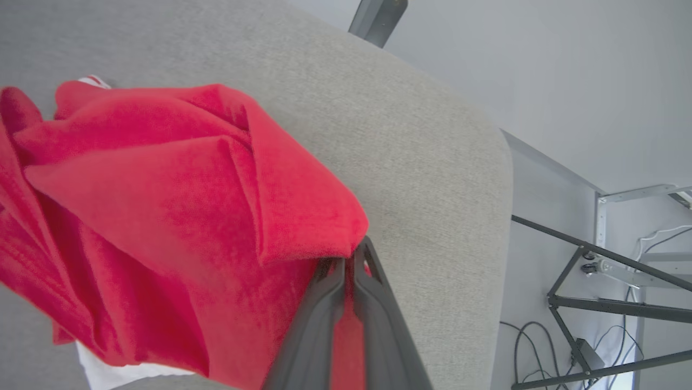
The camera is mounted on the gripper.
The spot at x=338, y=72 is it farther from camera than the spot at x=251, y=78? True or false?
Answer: true
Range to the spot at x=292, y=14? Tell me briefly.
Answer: 270 millimeters or so.
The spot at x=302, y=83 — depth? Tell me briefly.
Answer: That's 253 millimeters.
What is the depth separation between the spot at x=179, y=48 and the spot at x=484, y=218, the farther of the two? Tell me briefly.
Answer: My estimate is 86 millimeters.
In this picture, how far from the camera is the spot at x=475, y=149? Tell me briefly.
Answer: Estimated at 327 millimeters.
